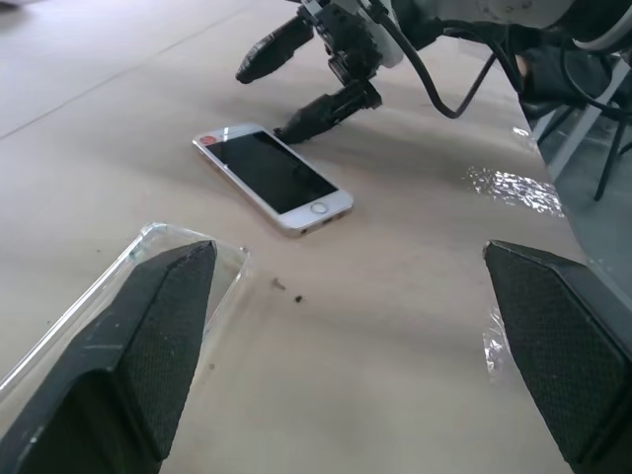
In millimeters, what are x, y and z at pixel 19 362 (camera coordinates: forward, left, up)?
(133, 103, -43)

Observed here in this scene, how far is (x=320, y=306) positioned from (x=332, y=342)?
18 mm

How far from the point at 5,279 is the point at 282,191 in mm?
136

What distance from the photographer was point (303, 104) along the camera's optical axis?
1.047ft

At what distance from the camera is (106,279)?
0.539 ft

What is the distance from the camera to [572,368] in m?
0.067

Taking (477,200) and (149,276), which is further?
(477,200)

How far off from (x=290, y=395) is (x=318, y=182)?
0.135m

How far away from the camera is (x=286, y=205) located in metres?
0.217

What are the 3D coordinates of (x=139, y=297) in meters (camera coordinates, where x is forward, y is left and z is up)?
(0.066, 0.030, -0.010)

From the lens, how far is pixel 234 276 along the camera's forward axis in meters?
0.177

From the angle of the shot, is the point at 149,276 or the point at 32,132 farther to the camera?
the point at 32,132

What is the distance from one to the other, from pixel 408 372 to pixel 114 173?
187 mm

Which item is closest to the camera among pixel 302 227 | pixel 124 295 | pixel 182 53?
pixel 124 295

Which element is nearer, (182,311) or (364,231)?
(182,311)

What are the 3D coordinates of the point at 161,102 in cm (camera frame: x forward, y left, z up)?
(28.7, 11.5, 10.1)

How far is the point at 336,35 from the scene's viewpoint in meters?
0.262

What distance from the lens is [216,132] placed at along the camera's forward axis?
26.4 cm

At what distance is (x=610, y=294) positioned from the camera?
67 mm

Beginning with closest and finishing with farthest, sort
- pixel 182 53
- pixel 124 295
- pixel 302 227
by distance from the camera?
pixel 124 295, pixel 302 227, pixel 182 53

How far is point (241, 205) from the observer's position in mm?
217

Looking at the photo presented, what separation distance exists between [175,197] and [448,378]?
0.162m

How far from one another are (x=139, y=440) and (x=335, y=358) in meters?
0.100
